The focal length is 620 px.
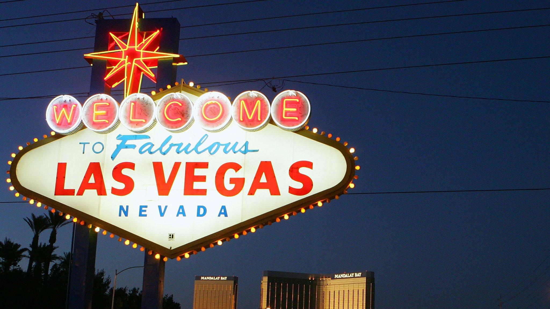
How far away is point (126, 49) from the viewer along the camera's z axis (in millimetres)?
16922

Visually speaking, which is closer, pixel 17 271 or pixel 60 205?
pixel 60 205

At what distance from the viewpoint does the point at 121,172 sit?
15.8 m

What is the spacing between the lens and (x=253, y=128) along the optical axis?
15.3 metres

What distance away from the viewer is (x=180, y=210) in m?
15.2

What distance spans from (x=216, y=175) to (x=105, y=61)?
4.81 meters

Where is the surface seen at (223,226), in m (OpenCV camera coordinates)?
(-1.23, 1.73, 14.87)

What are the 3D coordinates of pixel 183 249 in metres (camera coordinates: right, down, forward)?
(-2.19, 2.27, 14.80)

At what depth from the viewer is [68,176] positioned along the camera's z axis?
16.1 m

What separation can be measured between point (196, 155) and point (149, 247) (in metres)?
2.55

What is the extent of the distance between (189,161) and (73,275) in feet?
13.3

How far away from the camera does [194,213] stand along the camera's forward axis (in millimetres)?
15117

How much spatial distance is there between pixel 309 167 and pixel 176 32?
5.53m

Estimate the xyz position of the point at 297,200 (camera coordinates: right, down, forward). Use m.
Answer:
(0.52, 1.08, 14.69)

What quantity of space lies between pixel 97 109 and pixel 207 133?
9.57 feet

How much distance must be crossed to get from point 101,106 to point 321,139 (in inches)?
225

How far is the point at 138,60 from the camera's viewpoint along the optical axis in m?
16.8

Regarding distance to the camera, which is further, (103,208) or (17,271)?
(17,271)

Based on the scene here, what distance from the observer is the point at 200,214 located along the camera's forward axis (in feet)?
49.5

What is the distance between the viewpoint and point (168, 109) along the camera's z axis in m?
15.6
